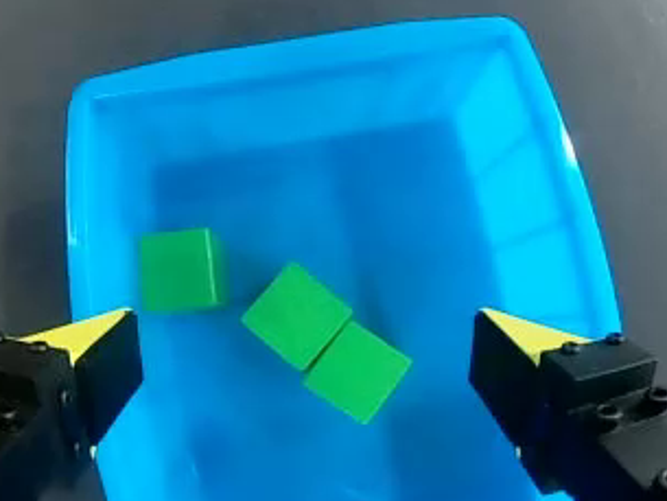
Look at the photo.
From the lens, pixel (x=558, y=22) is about 22.8 centimeters away.
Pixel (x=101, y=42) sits 21.5 centimeters from the camera.
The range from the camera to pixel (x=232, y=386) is 19.1 centimeters.
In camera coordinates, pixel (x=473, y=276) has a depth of 20.1 centimeters.
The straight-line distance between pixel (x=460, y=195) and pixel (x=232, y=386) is 13.1 centimeters.
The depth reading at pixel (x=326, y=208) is 20.2 centimeters.
